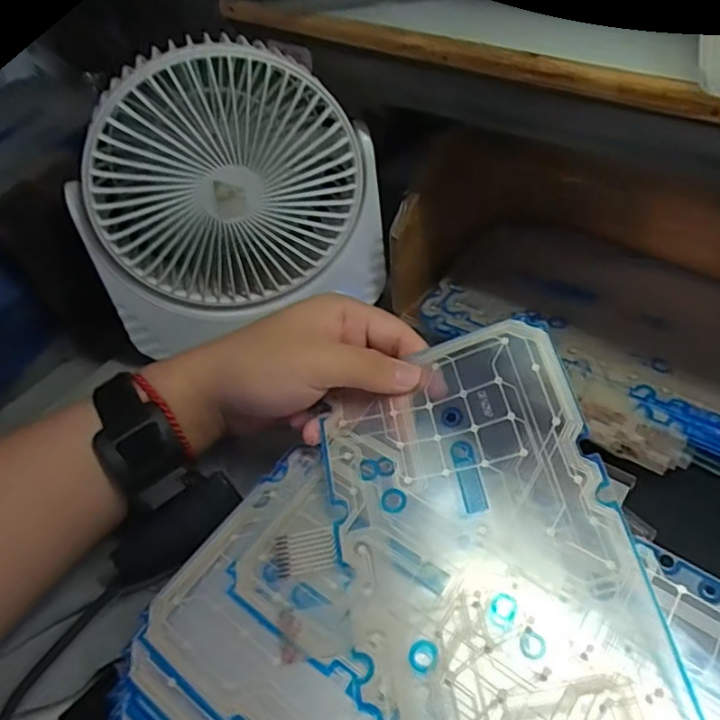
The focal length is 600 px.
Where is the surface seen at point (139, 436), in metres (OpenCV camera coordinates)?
(-0.112, 0.039, 0.303)

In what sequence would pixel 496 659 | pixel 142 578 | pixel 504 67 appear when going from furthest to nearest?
1. pixel 142 578
2. pixel 504 67
3. pixel 496 659

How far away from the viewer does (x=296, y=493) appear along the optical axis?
0.309 meters

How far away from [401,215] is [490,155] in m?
0.087

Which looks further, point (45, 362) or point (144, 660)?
point (45, 362)

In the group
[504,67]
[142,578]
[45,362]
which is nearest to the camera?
[504,67]

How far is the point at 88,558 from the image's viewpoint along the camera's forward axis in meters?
0.325

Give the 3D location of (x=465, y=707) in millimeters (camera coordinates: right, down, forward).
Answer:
(41, 136, 234)

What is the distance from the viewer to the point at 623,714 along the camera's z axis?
0.754ft

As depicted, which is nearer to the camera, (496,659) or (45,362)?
(496,659)

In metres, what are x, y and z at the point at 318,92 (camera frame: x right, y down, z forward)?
(-0.024, -0.154, 0.343)

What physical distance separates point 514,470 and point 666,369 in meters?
0.147

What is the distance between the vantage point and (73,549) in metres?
0.322

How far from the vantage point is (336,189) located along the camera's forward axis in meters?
0.408

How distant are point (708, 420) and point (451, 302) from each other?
0.573 feet

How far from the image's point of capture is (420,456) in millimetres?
298

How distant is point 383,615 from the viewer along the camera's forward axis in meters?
0.259

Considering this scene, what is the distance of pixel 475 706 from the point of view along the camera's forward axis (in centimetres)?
23.5

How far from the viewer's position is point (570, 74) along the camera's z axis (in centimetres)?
26.7

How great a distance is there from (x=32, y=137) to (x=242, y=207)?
0.622ft

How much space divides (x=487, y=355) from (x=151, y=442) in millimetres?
178

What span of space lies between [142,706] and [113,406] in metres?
0.140

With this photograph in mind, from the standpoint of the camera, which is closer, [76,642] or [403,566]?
[403,566]
